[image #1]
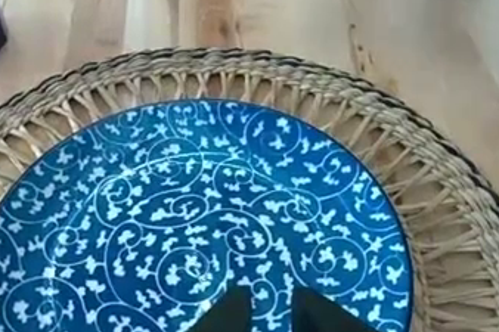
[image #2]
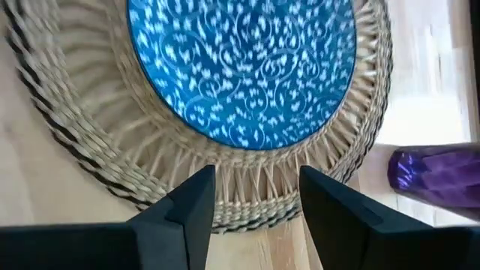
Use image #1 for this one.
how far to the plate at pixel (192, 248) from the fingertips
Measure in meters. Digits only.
0.147
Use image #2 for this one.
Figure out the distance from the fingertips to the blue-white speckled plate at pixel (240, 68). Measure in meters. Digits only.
0.129
